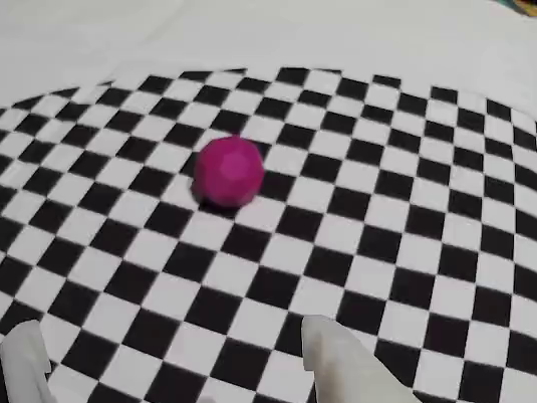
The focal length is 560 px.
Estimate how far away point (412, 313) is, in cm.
23.2
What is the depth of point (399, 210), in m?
0.270
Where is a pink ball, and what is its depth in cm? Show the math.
Location: (228, 175)
Edge pixels: (228, 137), (228, 206)
Apparent size = 206 − 137 = 69 px
Physical size ≈ 3.3 cm
Depth = focal length × physical size / apparent size = 560 × 3.3 / 69 = 26.8 cm
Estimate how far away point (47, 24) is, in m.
0.411
